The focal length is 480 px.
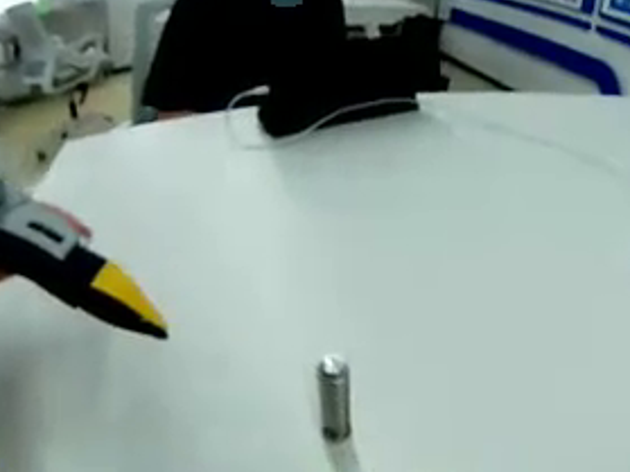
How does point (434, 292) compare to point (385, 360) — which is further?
point (434, 292)

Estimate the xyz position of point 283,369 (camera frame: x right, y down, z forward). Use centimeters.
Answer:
(-2.1, 8.0, 28.0)

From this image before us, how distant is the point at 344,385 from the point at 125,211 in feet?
1.082

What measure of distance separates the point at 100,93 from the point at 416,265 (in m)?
4.045

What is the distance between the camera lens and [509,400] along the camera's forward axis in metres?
0.246

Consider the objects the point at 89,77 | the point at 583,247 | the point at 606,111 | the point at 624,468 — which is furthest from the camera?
the point at 89,77

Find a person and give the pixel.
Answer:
(281, 44)

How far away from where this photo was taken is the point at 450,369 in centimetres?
27.1

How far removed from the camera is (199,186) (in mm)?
484

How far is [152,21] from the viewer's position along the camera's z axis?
3.869 ft

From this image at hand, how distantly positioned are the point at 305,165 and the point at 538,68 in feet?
9.910

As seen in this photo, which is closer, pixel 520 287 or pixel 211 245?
pixel 520 287

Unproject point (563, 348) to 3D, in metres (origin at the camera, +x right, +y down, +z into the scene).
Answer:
(0.161, 0.075, 0.275)

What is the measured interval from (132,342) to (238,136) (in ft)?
1.150

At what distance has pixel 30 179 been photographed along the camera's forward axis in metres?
2.434

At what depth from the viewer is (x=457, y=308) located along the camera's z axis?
31.6 cm

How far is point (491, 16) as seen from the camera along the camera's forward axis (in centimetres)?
328.4

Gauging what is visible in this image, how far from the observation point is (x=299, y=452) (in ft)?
0.757
